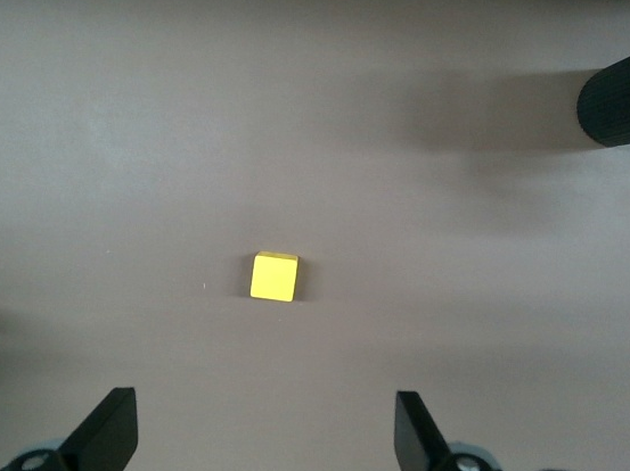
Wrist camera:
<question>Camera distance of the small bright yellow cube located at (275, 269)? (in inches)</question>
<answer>About 20.3 in.</answer>
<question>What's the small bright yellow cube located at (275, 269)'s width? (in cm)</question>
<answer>About 4.9 cm.</answer>
